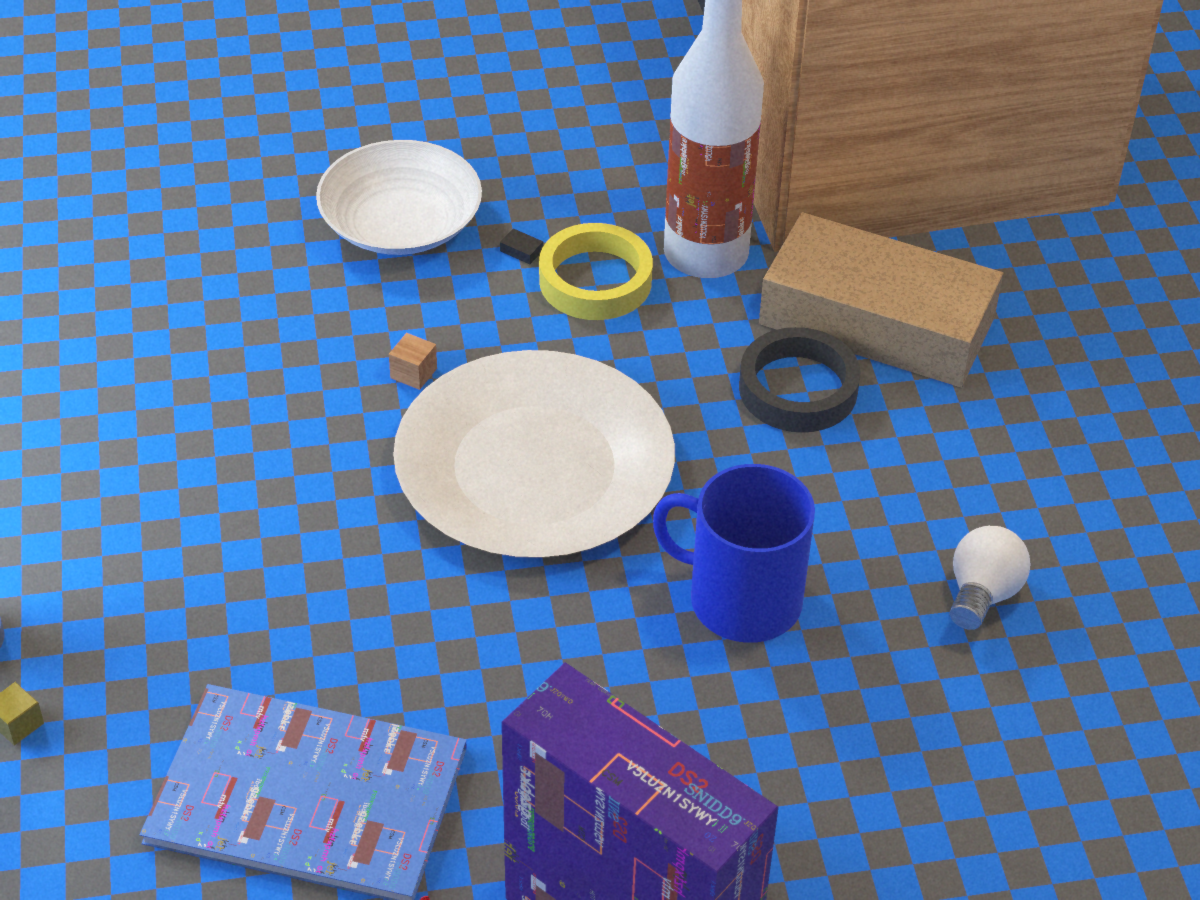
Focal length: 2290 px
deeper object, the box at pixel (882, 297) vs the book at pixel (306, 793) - The box.
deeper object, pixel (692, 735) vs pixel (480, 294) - Pixel (480, 294).
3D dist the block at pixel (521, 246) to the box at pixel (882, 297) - 1.1 feet.
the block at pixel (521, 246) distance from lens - 6.6 feet.
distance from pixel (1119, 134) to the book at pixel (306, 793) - 3.1 feet.
